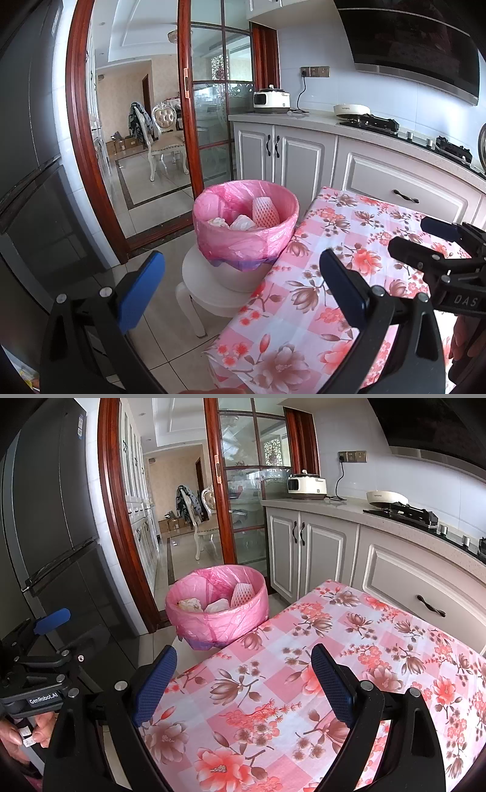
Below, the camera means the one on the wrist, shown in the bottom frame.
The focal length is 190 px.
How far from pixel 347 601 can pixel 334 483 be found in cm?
120.3

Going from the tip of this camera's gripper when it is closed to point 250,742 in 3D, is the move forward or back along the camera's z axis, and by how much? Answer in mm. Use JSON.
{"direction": "forward", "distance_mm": 72}

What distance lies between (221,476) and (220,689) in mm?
1288

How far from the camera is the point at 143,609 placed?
4.146 ft

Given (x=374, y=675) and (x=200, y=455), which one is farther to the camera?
(x=200, y=455)

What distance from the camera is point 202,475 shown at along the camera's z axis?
4333 millimetres

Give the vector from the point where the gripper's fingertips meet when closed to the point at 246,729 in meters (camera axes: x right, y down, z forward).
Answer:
(0.001, 0.151, 0.090)

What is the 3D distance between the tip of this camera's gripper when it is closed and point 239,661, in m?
0.218

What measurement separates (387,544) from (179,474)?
18.776 ft

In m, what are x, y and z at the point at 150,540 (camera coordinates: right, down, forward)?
(-1.351, -0.828, 2.353)

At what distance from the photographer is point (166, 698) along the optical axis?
270 mm

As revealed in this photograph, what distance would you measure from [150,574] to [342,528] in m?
1.846

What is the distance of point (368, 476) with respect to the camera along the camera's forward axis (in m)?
0.843

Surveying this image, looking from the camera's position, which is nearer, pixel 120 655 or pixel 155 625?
pixel 120 655

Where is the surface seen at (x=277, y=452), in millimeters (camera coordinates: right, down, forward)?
(269, -1191, 1171)

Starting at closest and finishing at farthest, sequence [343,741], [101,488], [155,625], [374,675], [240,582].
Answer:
[343,741]
[374,675]
[240,582]
[101,488]
[155,625]

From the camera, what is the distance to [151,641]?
1255 mm

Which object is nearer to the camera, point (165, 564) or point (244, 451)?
point (244, 451)

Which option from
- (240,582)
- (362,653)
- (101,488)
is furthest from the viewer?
(101,488)

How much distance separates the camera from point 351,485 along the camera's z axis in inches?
39.52

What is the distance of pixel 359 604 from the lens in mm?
427

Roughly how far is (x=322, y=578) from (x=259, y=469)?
0.982m

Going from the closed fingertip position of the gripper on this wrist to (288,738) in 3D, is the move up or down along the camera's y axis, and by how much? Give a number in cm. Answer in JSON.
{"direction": "down", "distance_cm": 15.6}

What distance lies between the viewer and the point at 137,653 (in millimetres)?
1122

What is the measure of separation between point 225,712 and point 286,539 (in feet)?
3.439

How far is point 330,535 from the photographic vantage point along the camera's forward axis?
0.756 m

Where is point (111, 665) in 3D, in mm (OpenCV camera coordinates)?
(-647, 328, 695)
